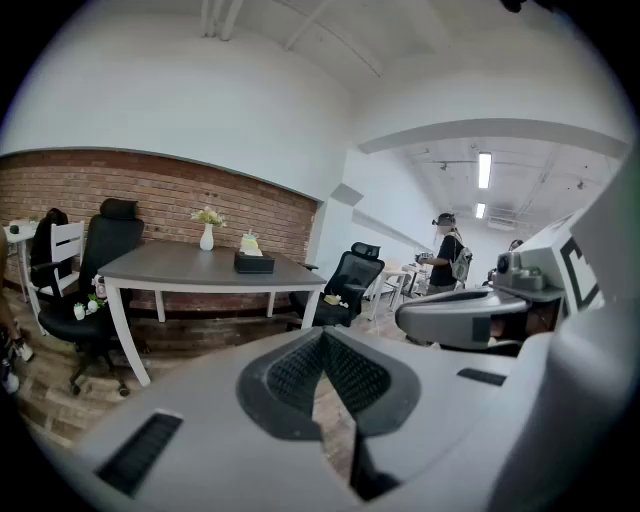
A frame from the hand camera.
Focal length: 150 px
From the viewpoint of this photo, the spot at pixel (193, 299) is 113.3 centimeters away.
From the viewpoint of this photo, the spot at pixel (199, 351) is 89.4 centimeters away.
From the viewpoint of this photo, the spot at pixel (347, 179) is 148.5 centimeters away.
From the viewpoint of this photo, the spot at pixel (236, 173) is 110.3 centimeters away.
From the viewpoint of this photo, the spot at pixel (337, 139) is 152.5 centimeters away.
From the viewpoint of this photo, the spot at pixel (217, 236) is 117.0 centimeters away.
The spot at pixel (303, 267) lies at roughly 121.1 centimeters from the camera.
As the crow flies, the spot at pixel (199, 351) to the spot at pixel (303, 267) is 112.4 centimeters.
